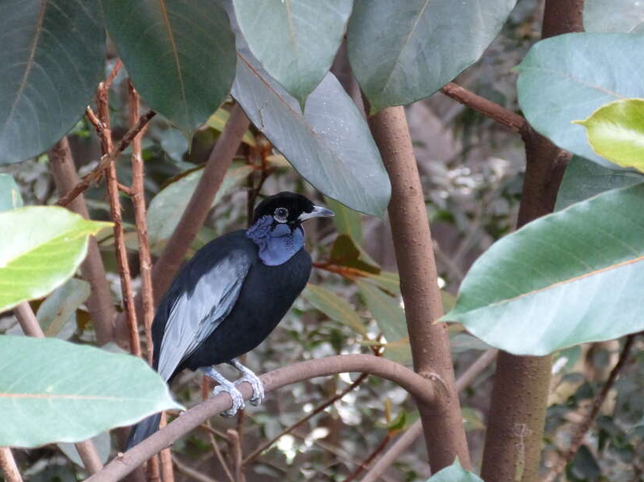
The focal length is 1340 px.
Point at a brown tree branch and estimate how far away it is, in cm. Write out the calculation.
Pixel: (421, 287)
Endpoints: (389, 109), (450, 461)
Apparent size = √((450 - 389)² + (461 - 109)²) = 357 px
Actual size ≈ 37.7 cm
Depth = focal length · actual size / apparent size = 1340 · 37.7 / 357 = 141.5 cm
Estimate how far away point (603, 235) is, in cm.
98.0
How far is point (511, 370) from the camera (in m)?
1.431
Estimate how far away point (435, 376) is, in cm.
141.8
